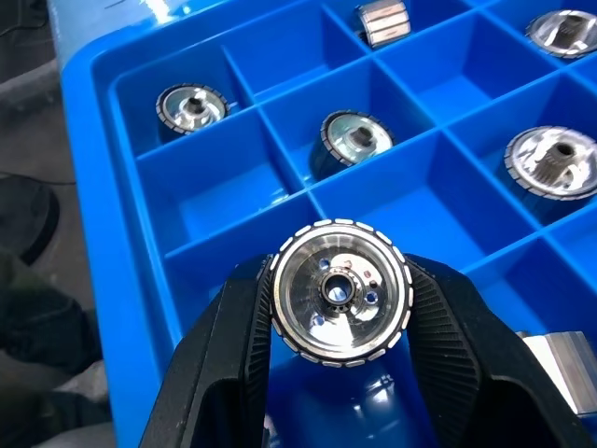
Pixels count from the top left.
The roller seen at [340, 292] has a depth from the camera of 9 cm.
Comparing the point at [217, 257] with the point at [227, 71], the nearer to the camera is the point at [217, 257].
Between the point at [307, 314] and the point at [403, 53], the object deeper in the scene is the point at [403, 53].
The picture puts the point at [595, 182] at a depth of 13 cm.
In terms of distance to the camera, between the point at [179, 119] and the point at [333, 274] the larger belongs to the point at [179, 119].
